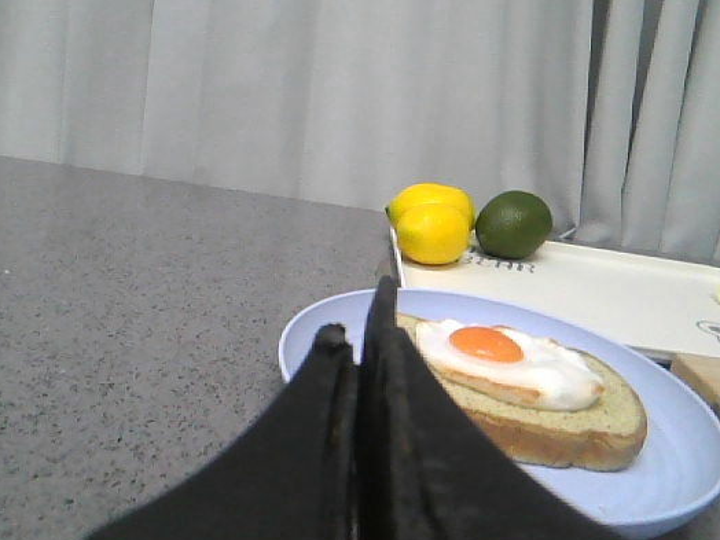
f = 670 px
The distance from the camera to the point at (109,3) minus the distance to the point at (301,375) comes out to six hundred eleven millimetres.
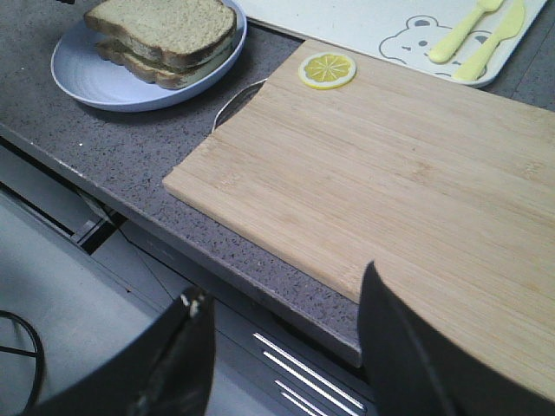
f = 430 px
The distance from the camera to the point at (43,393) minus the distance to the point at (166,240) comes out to seven hundred sixty-six millimetres.
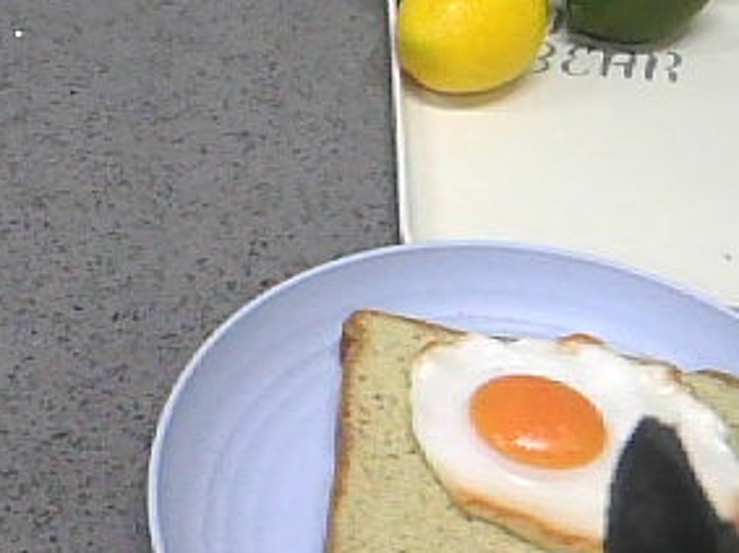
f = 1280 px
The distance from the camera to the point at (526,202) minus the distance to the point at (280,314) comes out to one hundred eight millimetres.
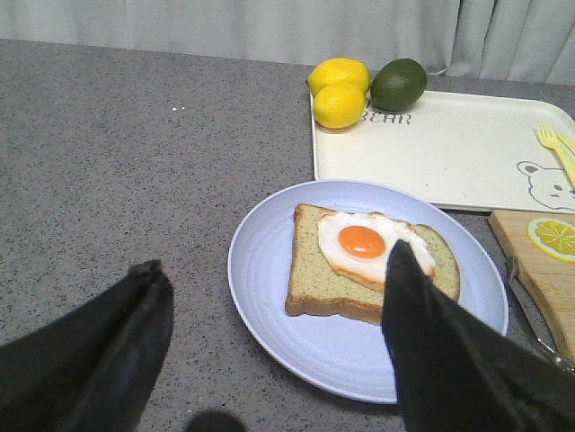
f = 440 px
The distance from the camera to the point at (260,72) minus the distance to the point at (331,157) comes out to one hundred sixty-eight millimetres.
